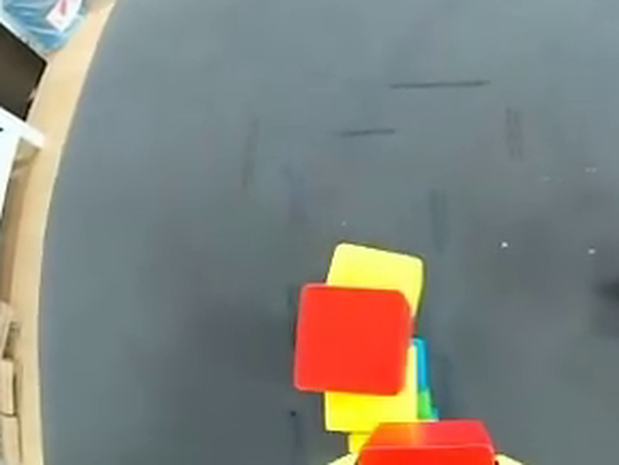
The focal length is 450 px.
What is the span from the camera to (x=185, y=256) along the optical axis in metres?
0.28

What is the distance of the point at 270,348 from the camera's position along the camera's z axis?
0.816 feet

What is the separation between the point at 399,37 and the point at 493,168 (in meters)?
0.11

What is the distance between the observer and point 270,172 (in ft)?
0.91

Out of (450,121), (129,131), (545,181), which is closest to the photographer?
(545,181)

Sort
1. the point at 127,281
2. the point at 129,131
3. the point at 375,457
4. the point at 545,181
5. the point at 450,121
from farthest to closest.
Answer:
the point at 129,131, the point at 127,281, the point at 450,121, the point at 545,181, the point at 375,457

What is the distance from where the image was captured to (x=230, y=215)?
27.7 cm

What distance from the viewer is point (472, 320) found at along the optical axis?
0.22m

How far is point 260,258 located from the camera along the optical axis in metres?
0.26

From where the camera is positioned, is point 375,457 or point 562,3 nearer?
point 375,457

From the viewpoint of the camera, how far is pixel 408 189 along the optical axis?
0.25m

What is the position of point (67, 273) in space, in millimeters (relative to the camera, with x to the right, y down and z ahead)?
(-185, 23, 305)

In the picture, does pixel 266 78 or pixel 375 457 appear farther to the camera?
pixel 266 78

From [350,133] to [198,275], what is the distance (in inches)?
4.93

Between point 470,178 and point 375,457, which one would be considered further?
point 470,178

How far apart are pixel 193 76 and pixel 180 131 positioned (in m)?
0.05

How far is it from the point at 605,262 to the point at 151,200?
28.8 cm

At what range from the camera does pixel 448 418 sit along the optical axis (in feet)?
0.70

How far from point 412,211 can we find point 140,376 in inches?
7.79

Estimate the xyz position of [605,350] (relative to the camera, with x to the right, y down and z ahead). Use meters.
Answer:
(0.157, 0.062, 0.198)

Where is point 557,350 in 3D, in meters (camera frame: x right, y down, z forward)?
(0.130, 0.061, 0.206)

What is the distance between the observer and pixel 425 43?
276 millimetres

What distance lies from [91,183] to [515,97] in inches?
11.97
